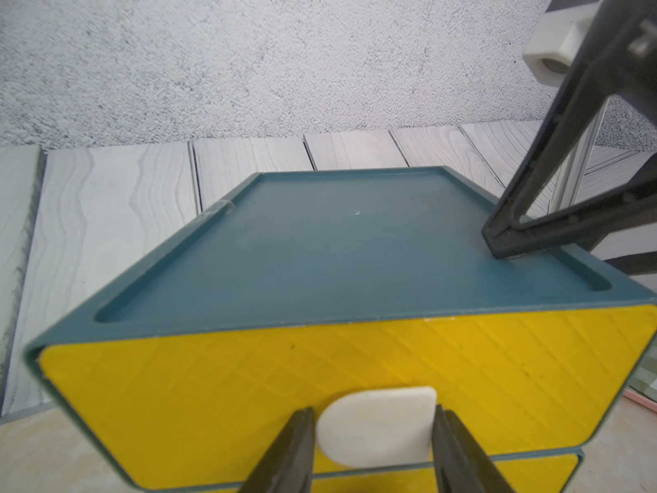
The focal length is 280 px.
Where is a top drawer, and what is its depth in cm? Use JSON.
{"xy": [238, 384], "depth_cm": 8.3}
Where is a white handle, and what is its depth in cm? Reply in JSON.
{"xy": [380, 440], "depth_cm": 9.0}
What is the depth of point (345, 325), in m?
0.08
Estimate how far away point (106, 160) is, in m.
0.29
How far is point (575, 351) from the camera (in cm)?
9.1
